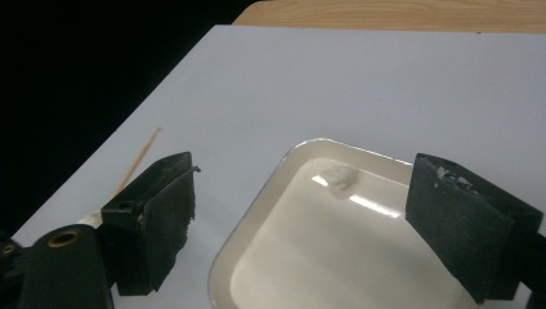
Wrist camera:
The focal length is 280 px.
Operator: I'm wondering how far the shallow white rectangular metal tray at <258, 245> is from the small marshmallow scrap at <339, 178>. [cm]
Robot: approx. 8.3 centimetres
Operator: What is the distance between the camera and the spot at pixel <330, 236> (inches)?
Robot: approx. 7.9 inches
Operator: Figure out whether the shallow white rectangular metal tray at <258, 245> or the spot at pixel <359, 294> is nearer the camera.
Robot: the spot at pixel <359, 294>
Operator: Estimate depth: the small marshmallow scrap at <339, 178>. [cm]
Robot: approx. 22.3 centimetres
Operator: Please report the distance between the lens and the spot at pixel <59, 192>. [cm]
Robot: approx. 40.3 centimetres
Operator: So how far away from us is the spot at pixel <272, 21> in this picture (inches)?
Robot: approx. 18.1 inches
